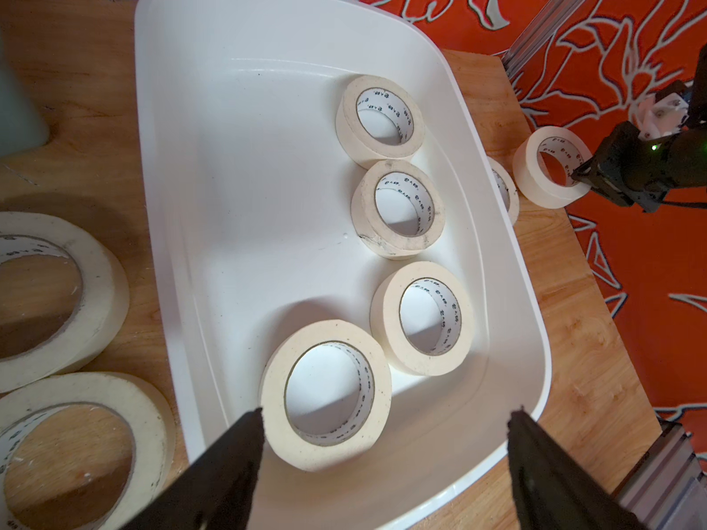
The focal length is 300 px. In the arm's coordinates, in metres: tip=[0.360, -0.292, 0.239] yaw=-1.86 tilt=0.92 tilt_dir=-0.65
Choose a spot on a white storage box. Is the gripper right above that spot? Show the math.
White storage box: pixel (251, 183)
Where the gripper would land: (285, 396)
Gap right in the picture ~ -0.057 m
Gap up in the picture ~ 0.200 m
Picture right, in the arm's axes = (cos(yaw), sin(yaw)) = (cos(-1.86), sin(-1.86)) = (-0.285, -0.958)
Picture up, in the arm's axes = (-sin(yaw), cos(yaw)) = (0.958, -0.285)
Move = gap right * picture right + gap up * picture up = -0.057 * (-0.285, -0.958) + 0.200 * (0.958, -0.285) = (0.208, -0.002) m
Target = tip + move = (0.360, -0.292) + (0.208, -0.002) = (0.568, -0.294) m
Length of the move = sqrt(0.208**2 + (-0.002)**2) = 0.208 m
Lined up (within 0.02 m)? 0.208 >= 0.02, so no
